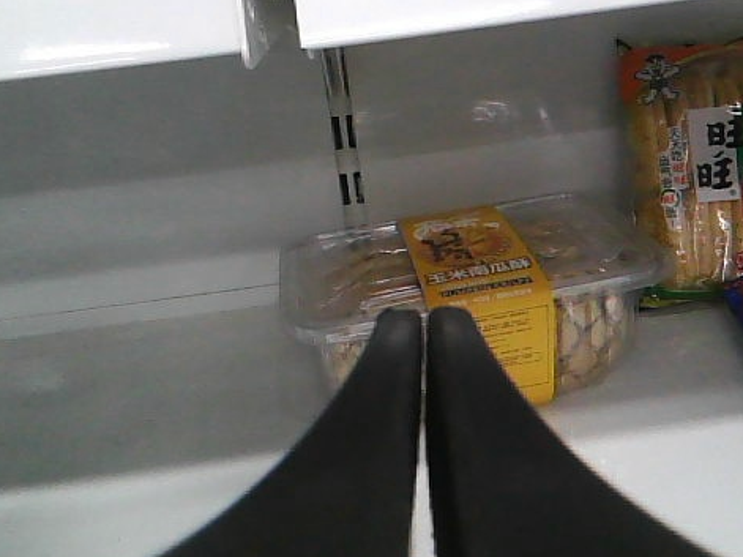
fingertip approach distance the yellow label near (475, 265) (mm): 324
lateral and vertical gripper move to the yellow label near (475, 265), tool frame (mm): right by 36, down by 158
